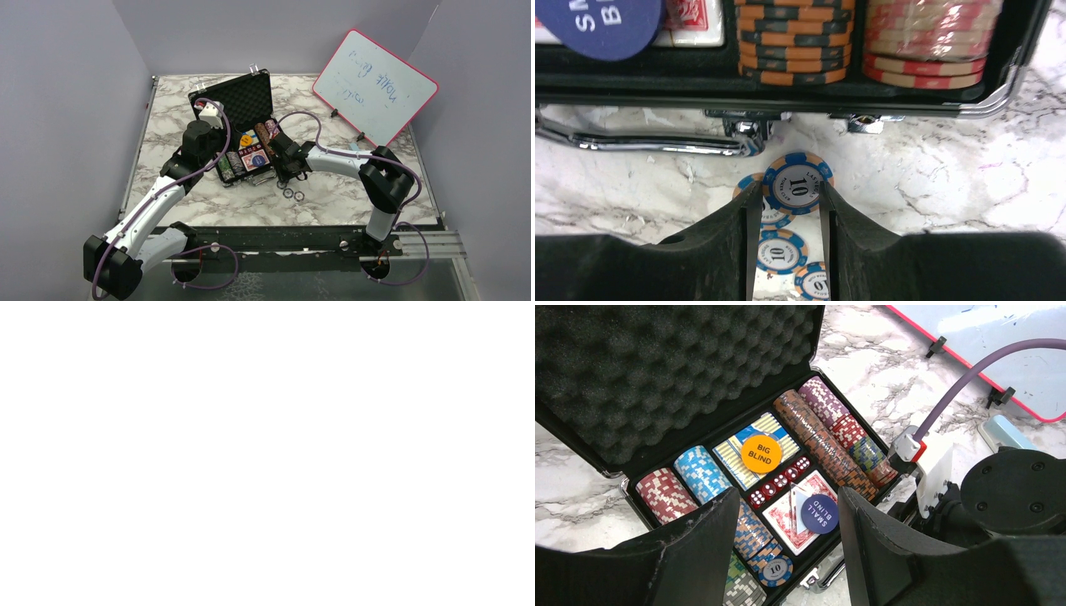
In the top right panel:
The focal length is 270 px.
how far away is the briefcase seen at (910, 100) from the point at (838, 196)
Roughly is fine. 5 centimeters
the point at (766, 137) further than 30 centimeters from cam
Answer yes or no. no
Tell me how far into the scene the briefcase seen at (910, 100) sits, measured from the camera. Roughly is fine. 10 centimeters
